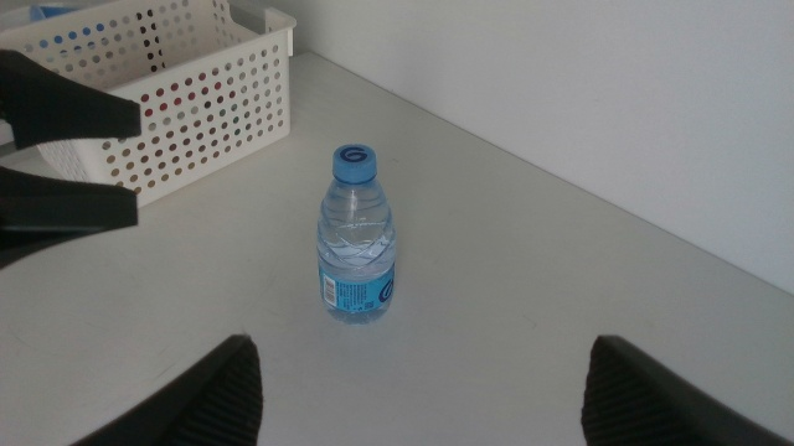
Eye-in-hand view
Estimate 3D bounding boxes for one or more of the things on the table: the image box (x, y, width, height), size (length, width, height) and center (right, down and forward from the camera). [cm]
clear plastic water bottle: [316, 145, 80, 178]; [5.2, 4.5, 17.3]; [-3.2, 2.7, 44.6] cm

